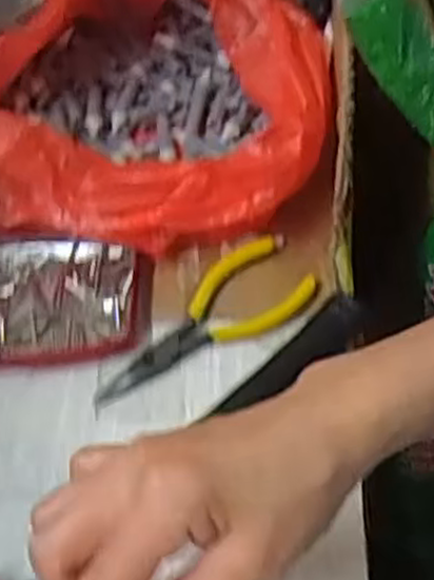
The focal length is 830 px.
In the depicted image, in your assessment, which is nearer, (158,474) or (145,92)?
(158,474)

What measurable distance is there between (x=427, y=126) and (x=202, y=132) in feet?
0.535

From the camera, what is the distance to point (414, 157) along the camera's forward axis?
1.948 feet

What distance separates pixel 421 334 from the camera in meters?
0.332

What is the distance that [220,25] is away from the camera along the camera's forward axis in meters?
0.521

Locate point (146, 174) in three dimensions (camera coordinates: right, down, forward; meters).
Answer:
(-0.037, -0.061, 0.443)

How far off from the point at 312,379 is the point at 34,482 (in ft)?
0.530

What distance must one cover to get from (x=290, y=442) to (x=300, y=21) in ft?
1.069

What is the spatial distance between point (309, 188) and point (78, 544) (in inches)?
10.20

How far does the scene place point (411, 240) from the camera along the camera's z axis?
64.5 cm

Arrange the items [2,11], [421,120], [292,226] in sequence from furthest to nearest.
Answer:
[2,11] > [292,226] > [421,120]

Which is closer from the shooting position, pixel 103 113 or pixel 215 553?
pixel 215 553

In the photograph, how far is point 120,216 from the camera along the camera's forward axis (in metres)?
0.438

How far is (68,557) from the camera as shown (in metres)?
0.270

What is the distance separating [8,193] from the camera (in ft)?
1.461

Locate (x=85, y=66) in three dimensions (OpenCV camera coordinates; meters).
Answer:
(-0.089, -0.152, 0.569)

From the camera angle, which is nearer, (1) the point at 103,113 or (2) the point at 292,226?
(2) the point at 292,226

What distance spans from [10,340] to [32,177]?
8.6 cm

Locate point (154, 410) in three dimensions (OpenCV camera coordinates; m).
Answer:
(-0.031, 0.059, 0.408)

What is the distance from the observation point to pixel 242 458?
0.879 feet

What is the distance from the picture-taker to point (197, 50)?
56.2 cm

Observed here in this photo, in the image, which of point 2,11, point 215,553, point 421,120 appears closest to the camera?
point 215,553

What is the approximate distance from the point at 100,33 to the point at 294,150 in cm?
22.4
